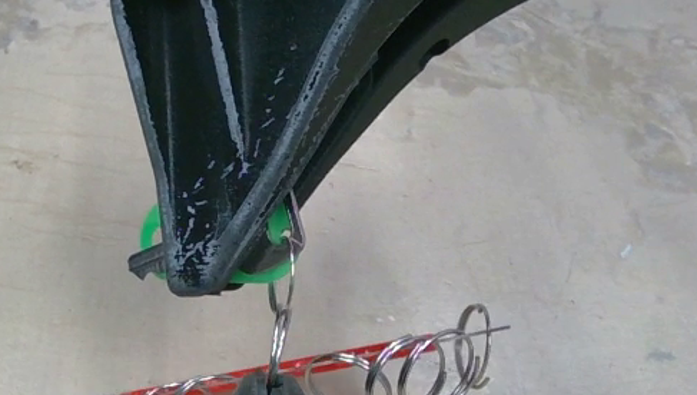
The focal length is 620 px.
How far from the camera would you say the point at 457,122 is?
349 millimetres

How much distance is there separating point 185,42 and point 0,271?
176 mm

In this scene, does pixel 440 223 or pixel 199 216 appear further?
pixel 440 223

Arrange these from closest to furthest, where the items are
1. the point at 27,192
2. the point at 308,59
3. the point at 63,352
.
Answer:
1. the point at 308,59
2. the point at 63,352
3. the point at 27,192

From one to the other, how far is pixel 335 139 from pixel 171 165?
0.129 feet

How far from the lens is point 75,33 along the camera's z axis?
37.9cm

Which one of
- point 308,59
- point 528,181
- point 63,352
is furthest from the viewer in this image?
point 528,181

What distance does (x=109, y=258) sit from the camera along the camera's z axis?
271 mm

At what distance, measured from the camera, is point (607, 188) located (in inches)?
12.82

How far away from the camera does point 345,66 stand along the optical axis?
0.13 metres

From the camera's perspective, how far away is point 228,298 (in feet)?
0.86

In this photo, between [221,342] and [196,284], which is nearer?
[196,284]

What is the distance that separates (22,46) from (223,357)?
0.820 ft

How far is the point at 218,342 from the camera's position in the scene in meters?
0.25

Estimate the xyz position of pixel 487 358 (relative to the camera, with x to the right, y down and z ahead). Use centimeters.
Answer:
(5.6, 6.5, 25.5)

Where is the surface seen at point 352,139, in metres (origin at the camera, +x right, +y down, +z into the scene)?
(0.001, -0.014, 0.153)

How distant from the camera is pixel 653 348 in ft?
0.87

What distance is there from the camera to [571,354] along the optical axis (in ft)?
0.85

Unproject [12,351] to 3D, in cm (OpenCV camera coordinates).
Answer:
(-13.8, 6.2, 23.6)

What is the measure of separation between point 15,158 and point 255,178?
0.23 metres

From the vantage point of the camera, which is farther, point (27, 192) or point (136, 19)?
point (27, 192)

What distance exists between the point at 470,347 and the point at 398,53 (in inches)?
5.93

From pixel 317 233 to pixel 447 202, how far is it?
6.7 cm
